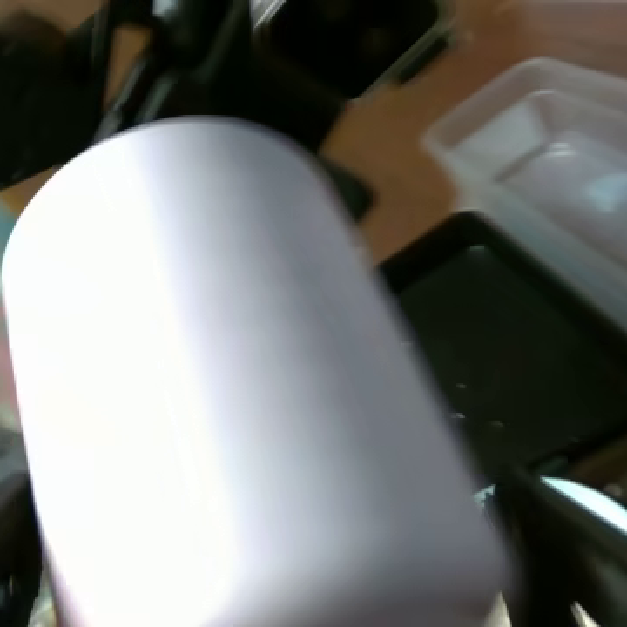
left or right to line up w/ the black tray at column 549, row 382? Answer: Right
How far away along the pointing direction is the black tray at column 549, row 382 from the gripper fingertips in cm? Answer: ~29.5 cm
